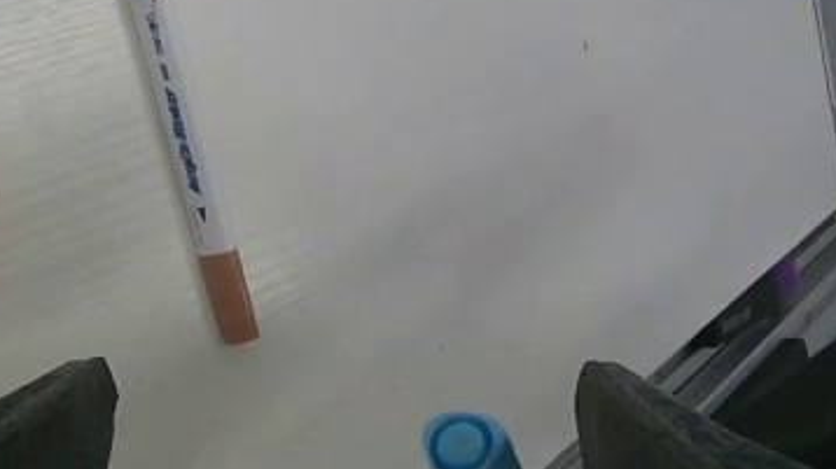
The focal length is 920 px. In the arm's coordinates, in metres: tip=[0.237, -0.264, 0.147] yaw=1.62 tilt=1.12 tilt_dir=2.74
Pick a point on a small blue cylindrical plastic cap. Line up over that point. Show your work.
Small blue cylindrical plastic cap: pixel (470, 449)
Where the gripper would land: (25, 356)
Error right in the image ≈ 0.003 m
Error up in the image ≈ -0.009 m
Image right, in the arm's axes = (cos(yaw), sin(yaw)) = (cos(1.62), sin(1.62)) = (-0.049, 0.999)
Image up, in the arm's axes = (-sin(yaw), cos(yaw)) = (-0.999, -0.049)
Move = error right · image right + error up · image up = 0.003 · (-0.049, 0.999) + (-0.009) · (-0.999, -0.049) = (0.009, 0.003) m
Goal = tip + move = (0.237, -0.264) + (0.009, 0.003) = (0.246, -0.261) m
Length of the move = √(0.009² + 0.003²) = 0.009 m
Lined up before moving (within 0.02 m)? 0.009 < 0.02, so yes
